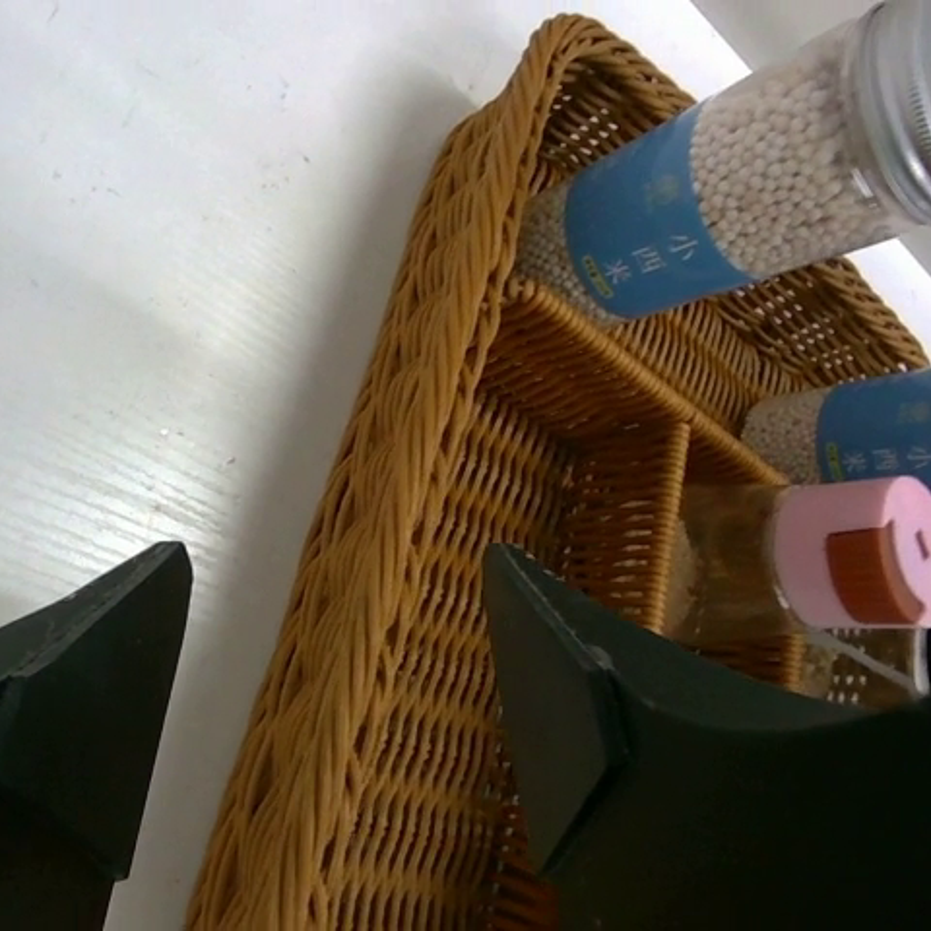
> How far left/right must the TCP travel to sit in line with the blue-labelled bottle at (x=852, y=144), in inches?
Roughly 5.1in to the right for the blue-labelled bottle at (x=852, y=144).
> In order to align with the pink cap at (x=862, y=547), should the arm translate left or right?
Easy: right.
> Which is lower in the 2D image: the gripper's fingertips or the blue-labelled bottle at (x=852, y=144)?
In the 2D image, the gripper's fingertips appear lower than the blue-labelled bottle at (x=852, y=144).
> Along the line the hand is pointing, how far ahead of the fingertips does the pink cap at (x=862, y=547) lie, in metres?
Still 0.043m.
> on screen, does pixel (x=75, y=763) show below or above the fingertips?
Pixel (x=75, y=763) appears below the fingertips in the frame.
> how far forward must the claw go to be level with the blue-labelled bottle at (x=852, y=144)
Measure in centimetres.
Estimated 10.2cm.
